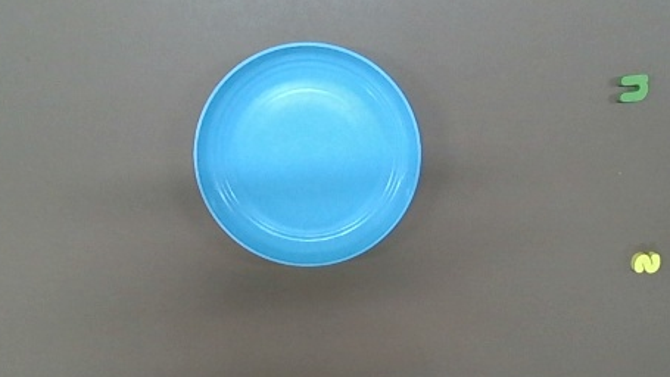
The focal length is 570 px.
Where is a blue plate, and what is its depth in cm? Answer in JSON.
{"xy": [305, 150], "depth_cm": 51.3}
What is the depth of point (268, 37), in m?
0.493
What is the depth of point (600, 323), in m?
0.567
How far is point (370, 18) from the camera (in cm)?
49.0
